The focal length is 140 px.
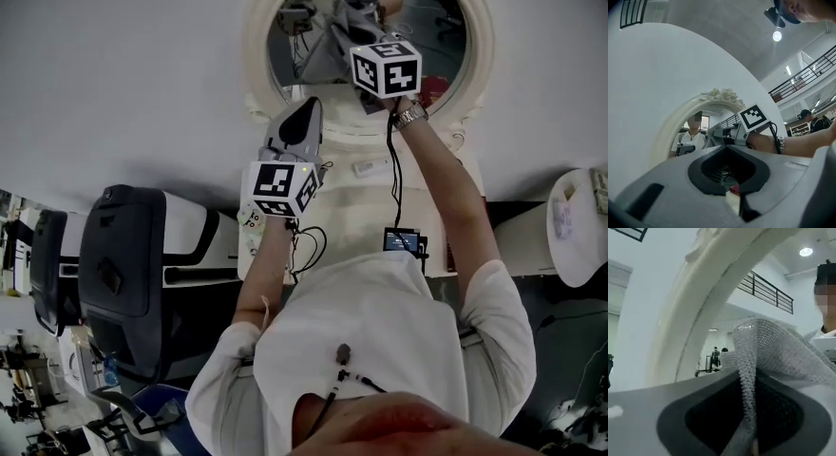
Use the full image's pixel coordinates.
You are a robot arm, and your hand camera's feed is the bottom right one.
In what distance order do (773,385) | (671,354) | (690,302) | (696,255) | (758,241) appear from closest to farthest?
(773,385) → (758,241) → (696,255) → (690,302) → (671,354)

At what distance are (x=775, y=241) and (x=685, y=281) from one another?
0.366 ft

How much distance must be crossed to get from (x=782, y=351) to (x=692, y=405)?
2.78 inches

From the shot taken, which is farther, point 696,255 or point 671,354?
point 671,354

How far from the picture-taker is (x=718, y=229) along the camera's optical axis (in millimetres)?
113

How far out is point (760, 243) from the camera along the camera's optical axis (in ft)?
0.395

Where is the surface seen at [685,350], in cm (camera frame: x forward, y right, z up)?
(20.6, -5.1, -1.3)

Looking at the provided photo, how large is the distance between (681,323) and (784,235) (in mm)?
158

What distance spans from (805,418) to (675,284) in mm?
184

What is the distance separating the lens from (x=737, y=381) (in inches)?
3.98

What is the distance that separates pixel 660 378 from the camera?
8.12 inches

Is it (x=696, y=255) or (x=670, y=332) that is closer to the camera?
(x=696, y=255)

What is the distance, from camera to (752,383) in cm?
10.3

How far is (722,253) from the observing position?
0.129m

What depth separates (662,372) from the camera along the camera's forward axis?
20.4 cm

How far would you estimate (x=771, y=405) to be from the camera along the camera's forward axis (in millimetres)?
89

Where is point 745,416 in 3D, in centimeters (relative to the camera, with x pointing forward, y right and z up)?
(11.2, 1.6, -5.9)
